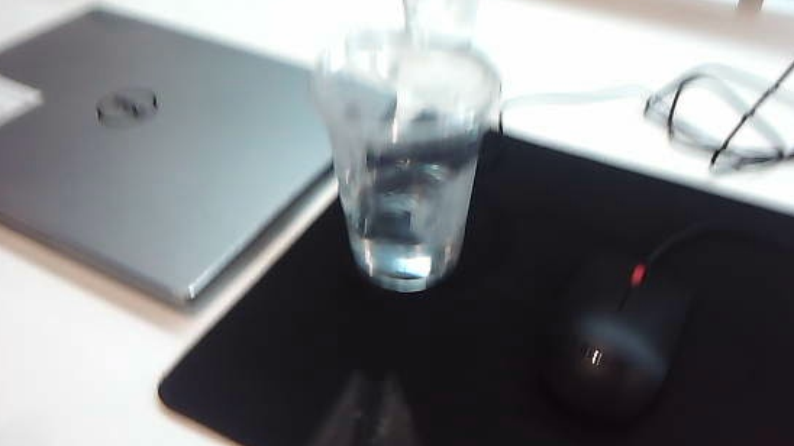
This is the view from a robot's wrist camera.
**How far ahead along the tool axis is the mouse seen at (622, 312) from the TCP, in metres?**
around 0.172 m

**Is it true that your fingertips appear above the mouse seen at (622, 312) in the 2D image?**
no

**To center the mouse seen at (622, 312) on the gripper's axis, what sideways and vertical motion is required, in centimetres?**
right by 9.5 cm; down by 15.5 cm

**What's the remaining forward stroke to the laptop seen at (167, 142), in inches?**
around 12.4 in

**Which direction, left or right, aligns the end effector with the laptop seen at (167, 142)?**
left

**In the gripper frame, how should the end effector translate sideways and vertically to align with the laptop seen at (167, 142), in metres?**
left by 0.180 m; down by 0.148 m

